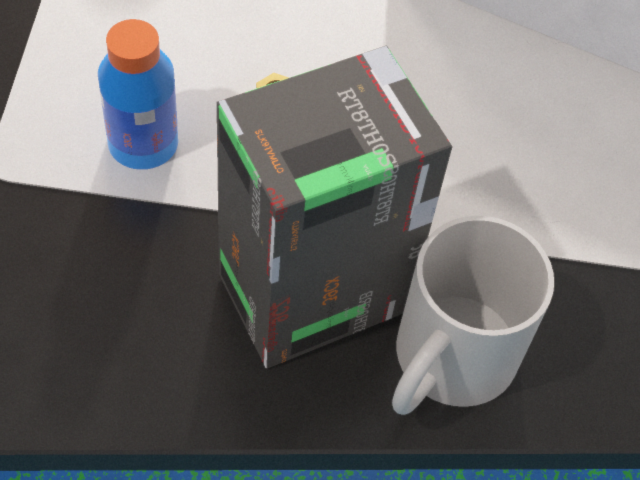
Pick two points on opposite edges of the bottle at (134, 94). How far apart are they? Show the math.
Real size ≈ 4.4 cm
Edge pixels: (101, 98), (175, 90)
Apparent size = √((175 − 101)² + (98 − 90)²) = 74 px
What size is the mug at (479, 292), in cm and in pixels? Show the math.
Real size ≈ 11.2 cm
Edge pixels: (451, 404), (499, 219)
Apparent size = √((499 − 451)² + (404 − 219)²) = 191 px
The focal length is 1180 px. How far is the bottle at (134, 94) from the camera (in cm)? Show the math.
Distance = focal length × real size / apparent size = 1180 × 4.4 / 74 = 70.2 cm
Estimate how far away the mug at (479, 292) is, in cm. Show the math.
Distance = focal length × real size / apparent size = 1180 × 11.2 / 191 = 69.2 cm
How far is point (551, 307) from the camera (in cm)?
71.6
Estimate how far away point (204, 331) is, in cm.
69.2
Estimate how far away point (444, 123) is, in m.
0.782
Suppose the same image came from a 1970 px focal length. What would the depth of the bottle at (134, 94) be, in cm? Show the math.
Distance = focal length × real size / apparent size = 1970 × 4.4 / 74 = 117.1 cm
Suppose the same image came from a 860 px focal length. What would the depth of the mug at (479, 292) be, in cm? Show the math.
Distance = focal length × real size / apparent size = 860 × 11.2 / 191 = 50.4 cm
